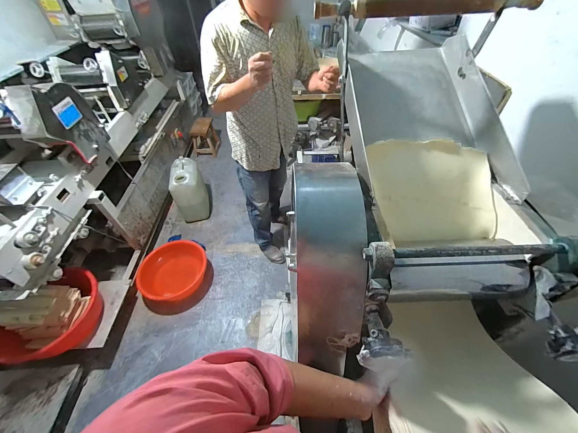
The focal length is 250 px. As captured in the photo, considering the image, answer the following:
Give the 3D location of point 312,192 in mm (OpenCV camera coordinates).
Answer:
(42, -42, 441)

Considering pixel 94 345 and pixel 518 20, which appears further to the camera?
pixel 94 345

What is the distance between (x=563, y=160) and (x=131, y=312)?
194.8 centimetres

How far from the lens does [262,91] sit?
1020 mm

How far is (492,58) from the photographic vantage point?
81.5 centimetres

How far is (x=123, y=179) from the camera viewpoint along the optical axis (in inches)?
75.30

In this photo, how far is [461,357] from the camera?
20.30 inches

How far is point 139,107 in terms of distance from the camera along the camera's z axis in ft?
5.67

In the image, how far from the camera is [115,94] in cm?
151.3

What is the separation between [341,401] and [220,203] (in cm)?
180.8

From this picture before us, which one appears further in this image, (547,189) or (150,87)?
(150,87)

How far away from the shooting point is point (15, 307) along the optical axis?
1071mm

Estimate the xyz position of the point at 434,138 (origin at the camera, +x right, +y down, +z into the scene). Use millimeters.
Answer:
(328, -175, 557)

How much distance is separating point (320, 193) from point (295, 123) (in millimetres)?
900

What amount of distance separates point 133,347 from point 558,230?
68.38 inches

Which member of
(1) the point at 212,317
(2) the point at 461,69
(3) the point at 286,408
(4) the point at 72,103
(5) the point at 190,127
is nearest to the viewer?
(3) the point at 286,408

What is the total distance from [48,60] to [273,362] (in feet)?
6.73

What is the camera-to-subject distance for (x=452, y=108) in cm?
60.2

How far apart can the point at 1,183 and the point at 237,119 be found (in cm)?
93.4

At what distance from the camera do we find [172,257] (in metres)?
1.58

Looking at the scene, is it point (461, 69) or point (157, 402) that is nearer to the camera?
point (157, 402)

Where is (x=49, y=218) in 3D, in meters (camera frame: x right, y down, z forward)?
(-1.016, 0.007, 1.052)

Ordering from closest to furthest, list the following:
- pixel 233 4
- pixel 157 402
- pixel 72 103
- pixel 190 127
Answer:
pixel 157 402 → pixel 233 4 → pixel 72 103 → pixel 190 127
